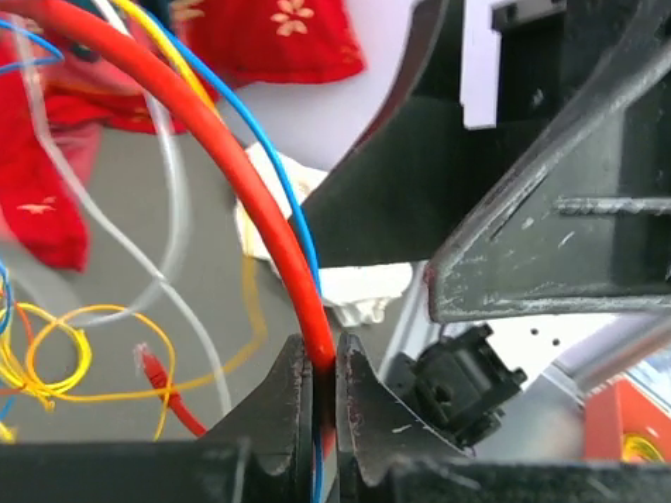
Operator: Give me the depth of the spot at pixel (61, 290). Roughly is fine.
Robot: 46 cm.
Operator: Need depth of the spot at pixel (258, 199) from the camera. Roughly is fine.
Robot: 11 cm.
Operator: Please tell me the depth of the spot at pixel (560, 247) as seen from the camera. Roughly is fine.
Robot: 12 cm.
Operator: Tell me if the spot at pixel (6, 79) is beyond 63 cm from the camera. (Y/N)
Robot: N.
